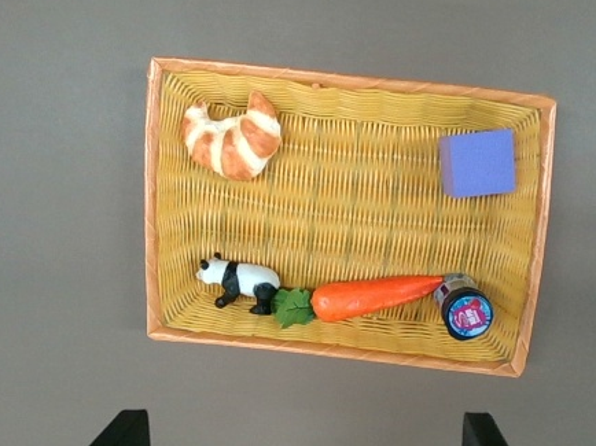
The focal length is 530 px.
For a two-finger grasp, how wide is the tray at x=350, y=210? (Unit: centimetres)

27.7 centimetres

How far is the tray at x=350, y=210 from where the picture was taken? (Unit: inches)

23.1 inches

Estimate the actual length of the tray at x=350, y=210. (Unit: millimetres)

397 millimetres

